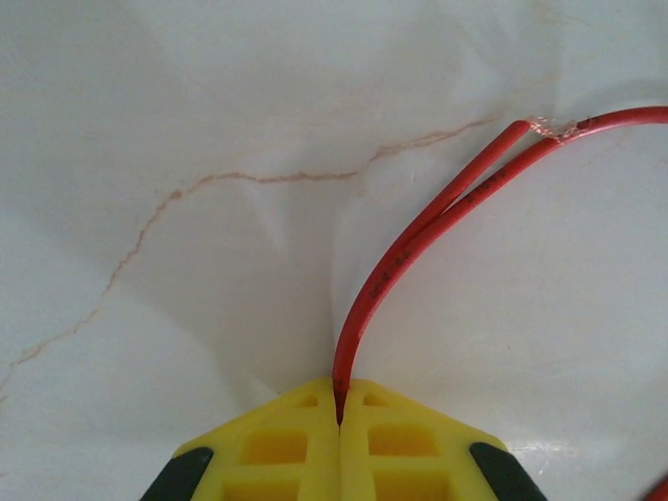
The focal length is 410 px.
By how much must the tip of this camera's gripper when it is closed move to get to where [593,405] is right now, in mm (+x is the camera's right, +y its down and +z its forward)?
(58, 1, 0)

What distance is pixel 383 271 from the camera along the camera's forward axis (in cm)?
8.8

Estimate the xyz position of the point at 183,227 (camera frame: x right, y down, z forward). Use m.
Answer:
(-0.032, -0.005, 0.087)

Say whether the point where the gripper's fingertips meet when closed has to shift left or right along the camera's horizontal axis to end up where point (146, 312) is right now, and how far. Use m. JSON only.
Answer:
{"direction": "left", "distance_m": 0.043}

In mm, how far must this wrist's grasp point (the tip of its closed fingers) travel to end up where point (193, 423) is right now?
34

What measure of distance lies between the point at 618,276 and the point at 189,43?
0.103 m

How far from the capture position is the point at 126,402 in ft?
0.305

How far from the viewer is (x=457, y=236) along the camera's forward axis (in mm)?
88

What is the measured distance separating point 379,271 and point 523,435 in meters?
0.052

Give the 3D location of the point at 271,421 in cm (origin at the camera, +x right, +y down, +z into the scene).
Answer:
(-1.1, 3.0, 7.3)

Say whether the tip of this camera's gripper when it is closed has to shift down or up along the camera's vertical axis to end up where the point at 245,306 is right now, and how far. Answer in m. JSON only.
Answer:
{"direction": "up", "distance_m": 0.023}

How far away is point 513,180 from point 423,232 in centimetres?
2.2

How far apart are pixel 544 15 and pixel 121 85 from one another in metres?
0.086

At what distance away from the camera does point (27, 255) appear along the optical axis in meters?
0.088

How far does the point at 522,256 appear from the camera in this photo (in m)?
0.088

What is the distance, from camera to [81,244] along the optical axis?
8.8 centimetres

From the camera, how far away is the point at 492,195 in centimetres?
8.6

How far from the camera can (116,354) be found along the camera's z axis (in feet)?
0.300

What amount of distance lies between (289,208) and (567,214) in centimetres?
5.9

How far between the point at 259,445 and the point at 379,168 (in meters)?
0.057

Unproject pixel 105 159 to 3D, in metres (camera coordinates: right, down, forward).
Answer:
(-0.048, -0.019, 0.085)

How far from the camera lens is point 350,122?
8.4cm
